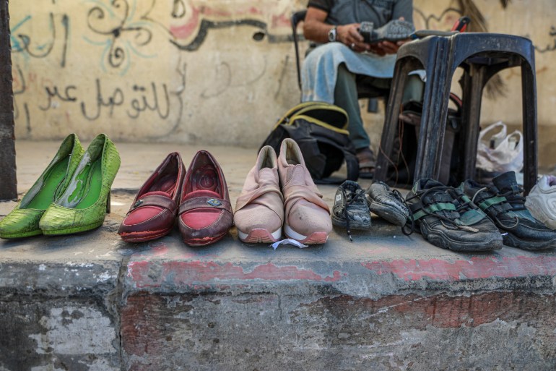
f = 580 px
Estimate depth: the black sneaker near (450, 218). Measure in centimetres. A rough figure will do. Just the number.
109
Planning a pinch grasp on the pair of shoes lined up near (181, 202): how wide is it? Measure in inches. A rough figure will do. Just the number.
8
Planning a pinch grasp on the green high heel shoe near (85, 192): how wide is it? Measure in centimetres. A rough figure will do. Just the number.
9
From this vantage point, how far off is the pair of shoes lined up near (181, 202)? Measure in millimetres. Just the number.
1053
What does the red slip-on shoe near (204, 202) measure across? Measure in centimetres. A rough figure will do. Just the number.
9
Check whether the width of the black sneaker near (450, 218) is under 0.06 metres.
no
